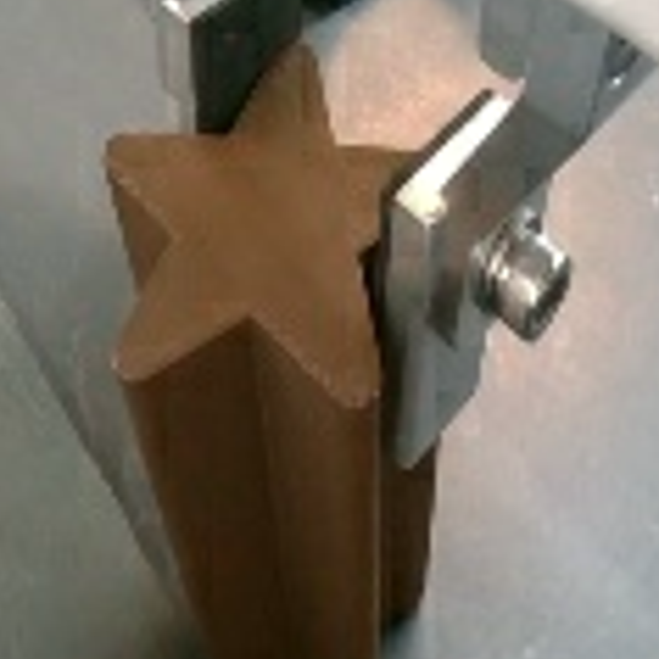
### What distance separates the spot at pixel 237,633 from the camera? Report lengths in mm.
155

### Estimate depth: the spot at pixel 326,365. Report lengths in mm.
106

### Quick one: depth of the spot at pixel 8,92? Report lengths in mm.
308

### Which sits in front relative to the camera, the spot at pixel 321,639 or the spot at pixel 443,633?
spot at pixel 321,639

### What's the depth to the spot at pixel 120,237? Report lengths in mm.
271

